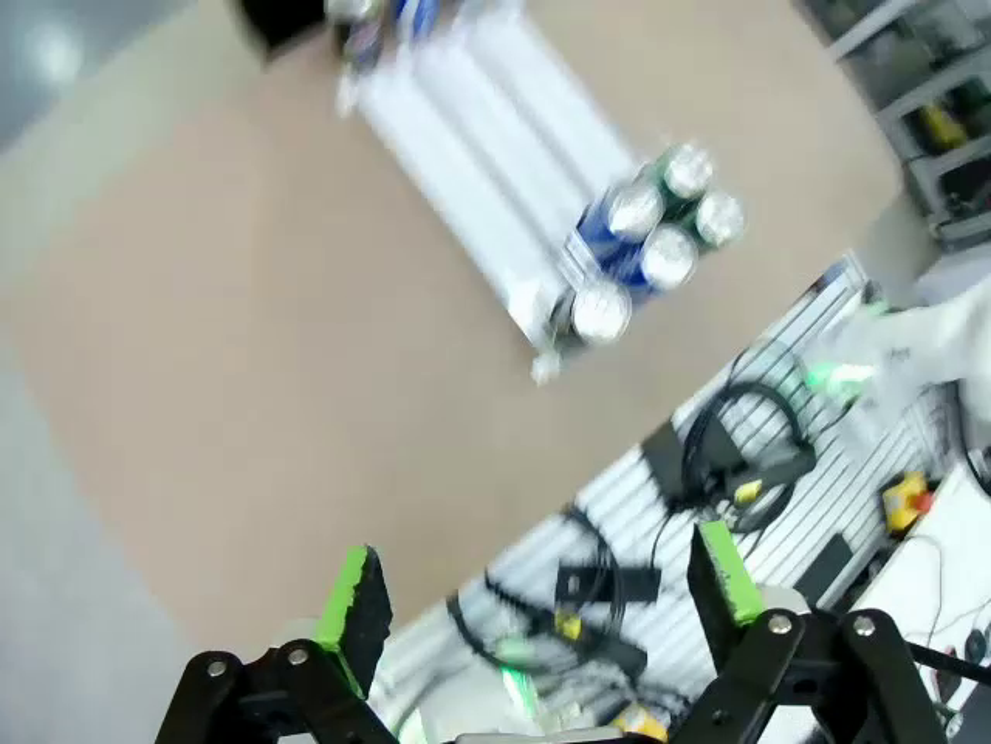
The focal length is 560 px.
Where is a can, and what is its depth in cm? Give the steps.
Position in the image: (593, 313)
Edge pixels: (590, 282), (590, 344)
Size in pixels = 344 − 282 = 62 px
Real size ≈ 5.3 cm
Depth = focal length × real size / size in pixels = 560 × 5.3 / 62 = 47.9 cm
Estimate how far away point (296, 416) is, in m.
0.544
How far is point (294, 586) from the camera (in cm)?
53.5
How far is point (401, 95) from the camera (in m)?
0.559
